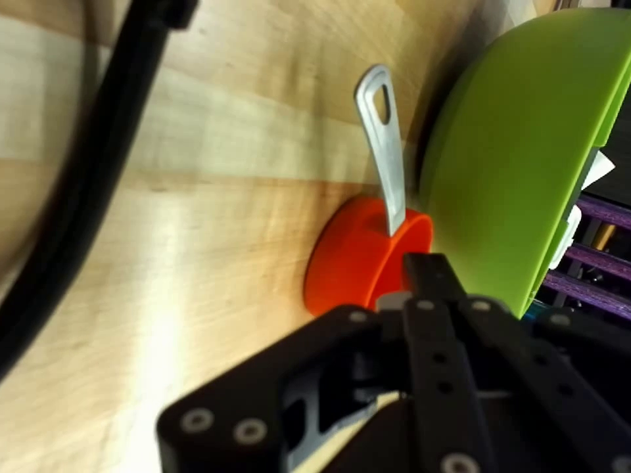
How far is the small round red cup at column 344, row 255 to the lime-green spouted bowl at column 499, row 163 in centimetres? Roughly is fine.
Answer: 9
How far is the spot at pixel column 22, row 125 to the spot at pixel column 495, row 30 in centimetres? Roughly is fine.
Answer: 30
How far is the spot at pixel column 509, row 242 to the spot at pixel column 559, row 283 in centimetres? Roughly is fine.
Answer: 100
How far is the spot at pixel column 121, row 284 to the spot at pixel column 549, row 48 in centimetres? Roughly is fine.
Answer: 22
